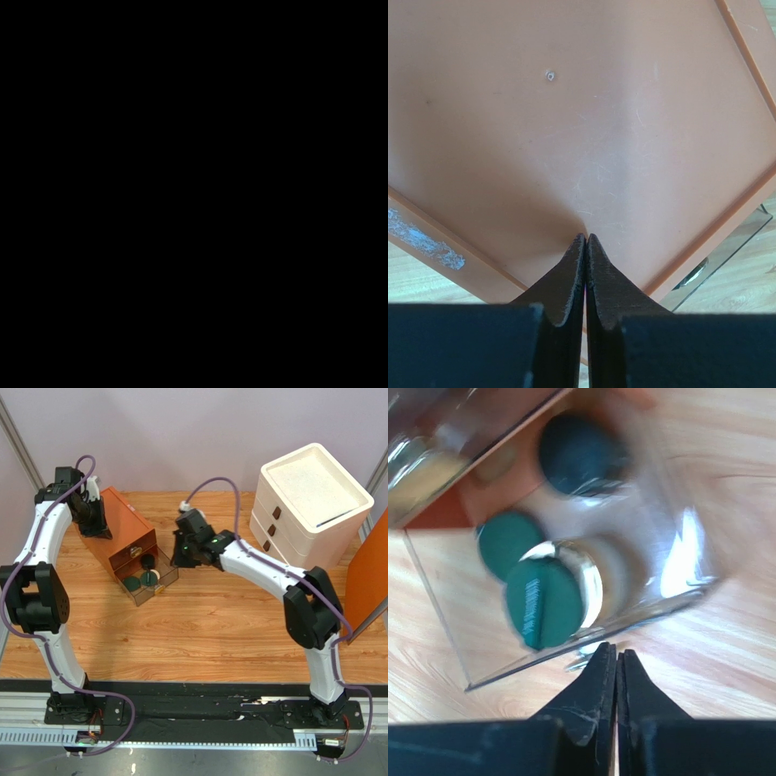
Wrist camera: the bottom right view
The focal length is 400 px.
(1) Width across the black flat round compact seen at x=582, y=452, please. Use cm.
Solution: roughly 5.5 cm
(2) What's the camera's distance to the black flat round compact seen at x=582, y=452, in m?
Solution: About 0.226 m.
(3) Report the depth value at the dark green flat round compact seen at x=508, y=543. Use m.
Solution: Depth: 0.287 m.
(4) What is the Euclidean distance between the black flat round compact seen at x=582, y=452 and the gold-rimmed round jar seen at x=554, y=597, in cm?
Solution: roughly 8.4 cm
